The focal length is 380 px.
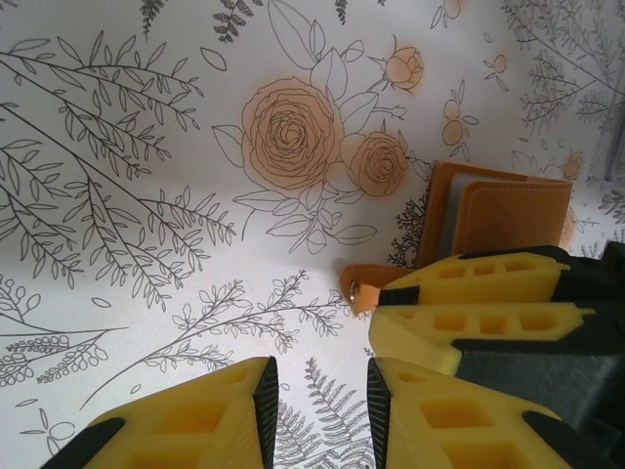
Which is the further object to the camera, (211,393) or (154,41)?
(154,41)

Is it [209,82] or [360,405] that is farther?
[360,405]

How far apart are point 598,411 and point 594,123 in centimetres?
19.3

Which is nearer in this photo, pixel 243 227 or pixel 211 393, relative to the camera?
pixel 211 393

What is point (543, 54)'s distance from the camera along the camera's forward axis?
0.630 feet

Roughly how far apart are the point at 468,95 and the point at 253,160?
0.352 ft

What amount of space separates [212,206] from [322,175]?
4.4 cm

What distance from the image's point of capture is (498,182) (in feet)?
0.506

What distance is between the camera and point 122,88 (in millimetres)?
109

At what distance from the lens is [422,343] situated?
0.111 metres

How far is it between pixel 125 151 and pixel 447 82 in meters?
0.133

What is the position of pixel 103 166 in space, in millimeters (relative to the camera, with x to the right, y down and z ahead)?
(-63, -20, 111)

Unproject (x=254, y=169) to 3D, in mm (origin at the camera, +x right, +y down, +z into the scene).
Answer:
(-22, -23, 133)

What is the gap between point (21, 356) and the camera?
0.112 metres

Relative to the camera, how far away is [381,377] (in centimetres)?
7.7

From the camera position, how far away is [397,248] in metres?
0.173

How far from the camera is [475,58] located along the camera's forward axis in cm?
17.1
